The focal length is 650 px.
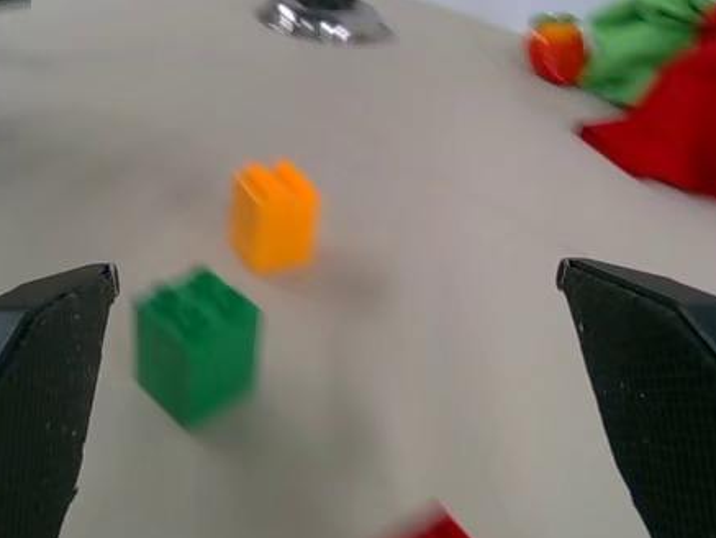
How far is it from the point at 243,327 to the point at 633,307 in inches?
5.95

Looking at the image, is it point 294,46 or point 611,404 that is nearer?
point 611,404

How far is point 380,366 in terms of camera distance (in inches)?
10.34

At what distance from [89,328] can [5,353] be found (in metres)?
0.023

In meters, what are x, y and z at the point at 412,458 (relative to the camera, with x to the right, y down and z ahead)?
(0.018, 0.065, 0.228)

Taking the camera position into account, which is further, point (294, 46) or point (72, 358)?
point (294, 46)

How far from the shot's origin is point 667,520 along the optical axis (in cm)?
7.9

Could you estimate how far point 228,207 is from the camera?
341 millimetres

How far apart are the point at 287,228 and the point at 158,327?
0.094 metres

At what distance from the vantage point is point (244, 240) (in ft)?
0.972

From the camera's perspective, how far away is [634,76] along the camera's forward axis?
577mm

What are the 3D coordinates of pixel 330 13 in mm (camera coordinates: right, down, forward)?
(-28, -254, 626)

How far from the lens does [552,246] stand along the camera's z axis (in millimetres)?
361

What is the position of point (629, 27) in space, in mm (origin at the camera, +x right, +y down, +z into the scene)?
(245, -219, 585)

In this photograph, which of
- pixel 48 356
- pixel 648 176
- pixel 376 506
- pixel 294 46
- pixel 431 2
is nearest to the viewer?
pixel 48 356

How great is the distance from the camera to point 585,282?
0.098 m

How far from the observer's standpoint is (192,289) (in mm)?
221

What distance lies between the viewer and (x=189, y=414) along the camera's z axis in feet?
0.719

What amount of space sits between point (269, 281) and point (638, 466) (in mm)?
227

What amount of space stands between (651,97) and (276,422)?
1.285 ft

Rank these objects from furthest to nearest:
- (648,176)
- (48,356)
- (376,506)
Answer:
1. (648,176)
2. (376,506)
3. (48,356)

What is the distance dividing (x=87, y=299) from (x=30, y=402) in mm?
21
